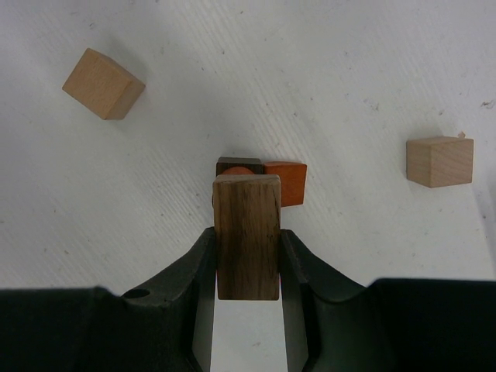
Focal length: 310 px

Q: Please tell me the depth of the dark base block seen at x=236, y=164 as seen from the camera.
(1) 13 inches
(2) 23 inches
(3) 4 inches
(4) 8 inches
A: 4
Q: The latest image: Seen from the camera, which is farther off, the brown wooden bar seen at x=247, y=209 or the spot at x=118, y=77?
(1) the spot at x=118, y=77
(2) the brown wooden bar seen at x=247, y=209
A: 1
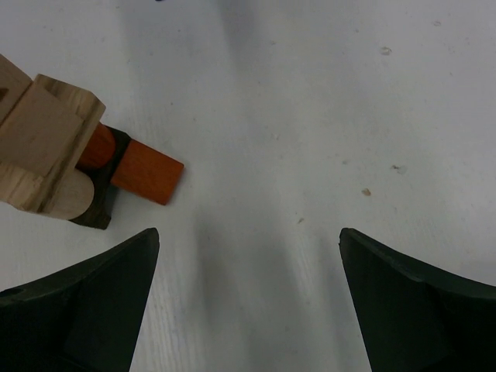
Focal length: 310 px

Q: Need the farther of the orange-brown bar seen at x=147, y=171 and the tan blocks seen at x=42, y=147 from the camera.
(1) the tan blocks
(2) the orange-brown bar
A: 2
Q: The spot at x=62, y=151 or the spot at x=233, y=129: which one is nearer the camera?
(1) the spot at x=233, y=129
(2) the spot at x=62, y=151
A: 2
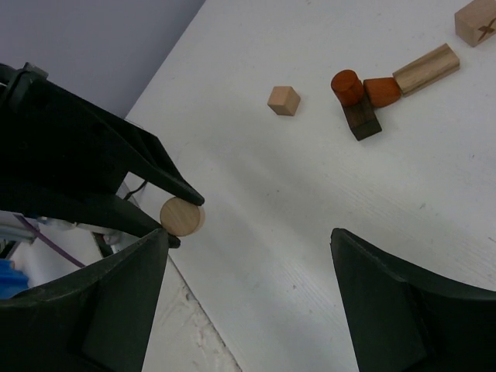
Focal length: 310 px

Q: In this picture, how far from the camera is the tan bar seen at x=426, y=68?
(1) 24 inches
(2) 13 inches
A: 2
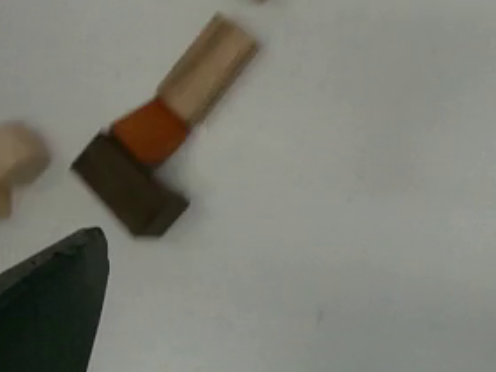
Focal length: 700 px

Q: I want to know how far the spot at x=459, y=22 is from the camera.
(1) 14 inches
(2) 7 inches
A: 1
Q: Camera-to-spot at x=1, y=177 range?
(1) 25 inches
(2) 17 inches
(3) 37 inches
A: 2
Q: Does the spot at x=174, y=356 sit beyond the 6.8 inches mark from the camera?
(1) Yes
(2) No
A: 1
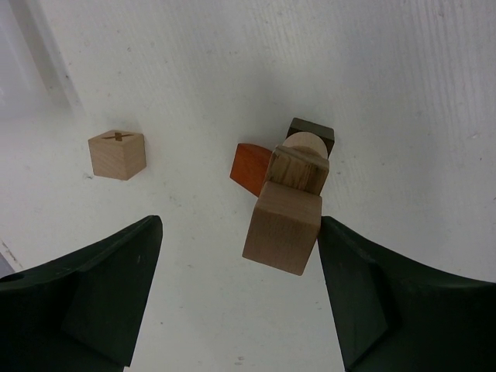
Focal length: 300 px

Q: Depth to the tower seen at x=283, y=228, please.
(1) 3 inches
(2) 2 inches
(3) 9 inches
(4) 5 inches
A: 4
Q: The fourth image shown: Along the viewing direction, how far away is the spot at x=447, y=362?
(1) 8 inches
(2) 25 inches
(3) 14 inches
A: 3
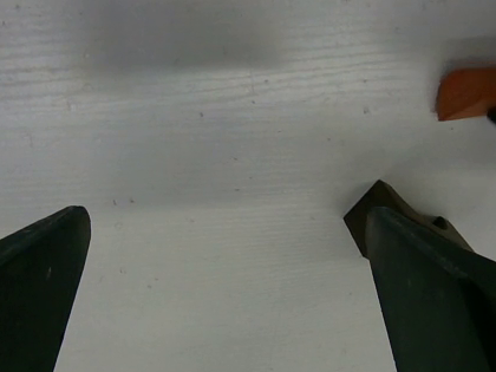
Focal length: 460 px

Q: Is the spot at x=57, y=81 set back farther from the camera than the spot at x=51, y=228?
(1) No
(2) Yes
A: 2
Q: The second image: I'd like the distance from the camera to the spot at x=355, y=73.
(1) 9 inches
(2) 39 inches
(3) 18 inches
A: 1
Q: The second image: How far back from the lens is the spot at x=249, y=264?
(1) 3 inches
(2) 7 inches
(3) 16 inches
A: 2
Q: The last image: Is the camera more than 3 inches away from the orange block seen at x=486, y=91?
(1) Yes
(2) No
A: 1
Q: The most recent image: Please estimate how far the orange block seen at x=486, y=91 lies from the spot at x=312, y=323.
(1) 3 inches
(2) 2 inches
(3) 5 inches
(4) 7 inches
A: 4
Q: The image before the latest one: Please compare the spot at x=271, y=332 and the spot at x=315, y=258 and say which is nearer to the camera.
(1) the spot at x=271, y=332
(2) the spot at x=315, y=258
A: 2
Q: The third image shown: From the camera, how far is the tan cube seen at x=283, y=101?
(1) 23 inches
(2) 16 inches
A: 2
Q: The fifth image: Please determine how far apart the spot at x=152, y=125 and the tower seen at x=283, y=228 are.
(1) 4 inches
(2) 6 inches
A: 2
